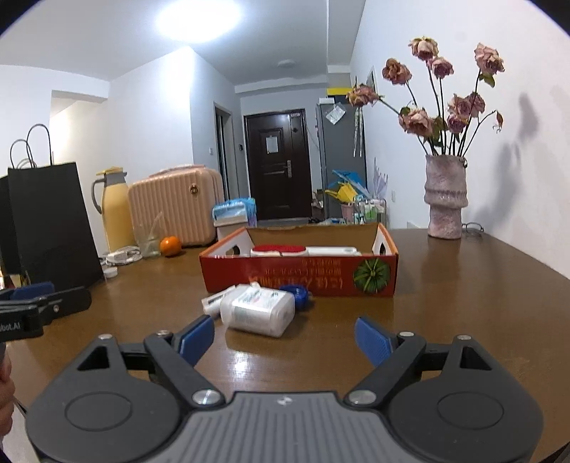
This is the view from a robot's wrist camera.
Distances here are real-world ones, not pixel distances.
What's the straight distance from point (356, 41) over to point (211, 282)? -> 323 cm
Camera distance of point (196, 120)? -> 275 cm
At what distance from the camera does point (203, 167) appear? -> 77 cm
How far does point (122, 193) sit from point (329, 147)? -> 270 cm
